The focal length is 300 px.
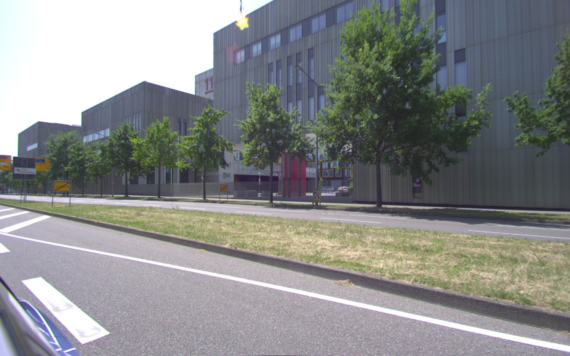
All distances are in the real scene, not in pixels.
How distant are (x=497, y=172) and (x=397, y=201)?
7372 mm

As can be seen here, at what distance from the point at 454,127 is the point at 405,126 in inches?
211

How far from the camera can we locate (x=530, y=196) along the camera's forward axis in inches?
788

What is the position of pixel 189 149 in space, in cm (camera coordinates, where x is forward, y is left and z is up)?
(3261, 998, 289)

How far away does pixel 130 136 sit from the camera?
4378 centimetres

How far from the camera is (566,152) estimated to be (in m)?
18.9

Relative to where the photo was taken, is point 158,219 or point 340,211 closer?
point 158,219

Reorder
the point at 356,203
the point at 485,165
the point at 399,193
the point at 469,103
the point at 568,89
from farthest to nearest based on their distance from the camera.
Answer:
the point at 356,203 > the point at 399,193 > the point at 485,165 > the point at 469,103 > the point at 568,89

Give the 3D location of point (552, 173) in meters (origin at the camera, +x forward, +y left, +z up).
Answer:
(19.32, -17.75, 0.19)

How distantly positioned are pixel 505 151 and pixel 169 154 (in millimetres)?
34936

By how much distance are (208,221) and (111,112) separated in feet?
227

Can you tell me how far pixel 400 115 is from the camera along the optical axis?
58.6 ft

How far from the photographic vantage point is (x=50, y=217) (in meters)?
14.7

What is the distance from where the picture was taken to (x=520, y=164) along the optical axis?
20.4 meters

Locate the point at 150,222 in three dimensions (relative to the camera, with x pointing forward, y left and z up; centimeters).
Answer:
(1039, 458, -155)

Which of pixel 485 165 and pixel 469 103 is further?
pixel 485 165

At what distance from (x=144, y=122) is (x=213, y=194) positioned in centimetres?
2568

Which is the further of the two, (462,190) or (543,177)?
(462,190)

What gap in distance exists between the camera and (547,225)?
12309 millimetres

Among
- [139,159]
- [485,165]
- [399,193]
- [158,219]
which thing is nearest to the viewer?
[158,219]

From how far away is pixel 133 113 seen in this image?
60.0 meters

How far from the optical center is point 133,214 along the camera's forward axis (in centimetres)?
1380

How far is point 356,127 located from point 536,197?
1274 cm
